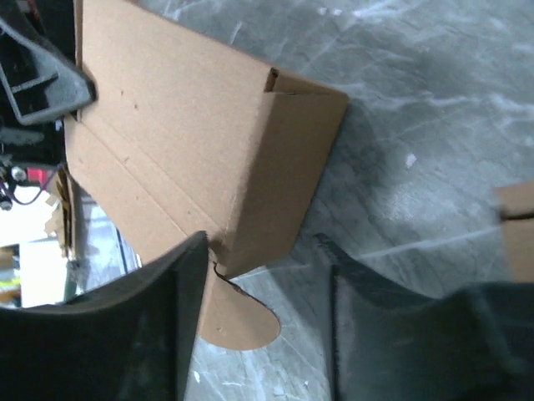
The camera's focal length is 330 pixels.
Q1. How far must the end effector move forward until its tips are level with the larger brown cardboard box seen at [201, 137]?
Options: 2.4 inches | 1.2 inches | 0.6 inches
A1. 1.2 inches

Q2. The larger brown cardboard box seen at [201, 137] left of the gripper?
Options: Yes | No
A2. Yes

